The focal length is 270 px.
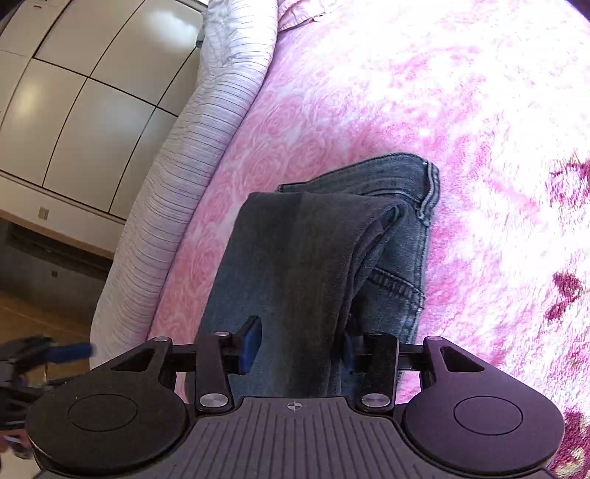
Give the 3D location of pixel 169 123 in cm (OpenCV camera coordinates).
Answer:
(-77.4, -78.1, 140.0)

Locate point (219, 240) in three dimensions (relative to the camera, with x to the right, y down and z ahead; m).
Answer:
(-0.127, -0.021, 0.438)

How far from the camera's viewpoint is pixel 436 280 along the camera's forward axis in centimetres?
16.2

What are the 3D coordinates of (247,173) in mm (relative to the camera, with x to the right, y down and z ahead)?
(-81, -130, 429)

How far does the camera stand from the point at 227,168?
50.1 cm

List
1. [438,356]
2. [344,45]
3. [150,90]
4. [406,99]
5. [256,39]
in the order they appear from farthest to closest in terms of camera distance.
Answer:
[150,90], [256,39], [344,45], [406,99], [438,356]

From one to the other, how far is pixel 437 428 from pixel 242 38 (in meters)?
0.669

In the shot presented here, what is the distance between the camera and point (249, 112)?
1.677 feet

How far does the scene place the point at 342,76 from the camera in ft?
1.012

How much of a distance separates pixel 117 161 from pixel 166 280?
3.879 ft

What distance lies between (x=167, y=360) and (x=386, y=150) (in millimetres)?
230

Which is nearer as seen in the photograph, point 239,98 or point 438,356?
point 438,356

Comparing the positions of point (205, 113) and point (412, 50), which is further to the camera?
point (205, 113)

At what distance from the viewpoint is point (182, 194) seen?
0.535 meters

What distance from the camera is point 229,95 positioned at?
19.09 inches

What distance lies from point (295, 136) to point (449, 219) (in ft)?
0.836

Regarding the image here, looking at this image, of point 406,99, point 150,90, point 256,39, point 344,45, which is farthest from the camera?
point 150,90

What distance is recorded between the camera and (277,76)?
0.462 meters

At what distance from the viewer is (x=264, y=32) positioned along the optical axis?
17.95 inches

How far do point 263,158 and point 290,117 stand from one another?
0.076m

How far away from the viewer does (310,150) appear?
0.318 metres

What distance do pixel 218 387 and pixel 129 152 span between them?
1.720 meters
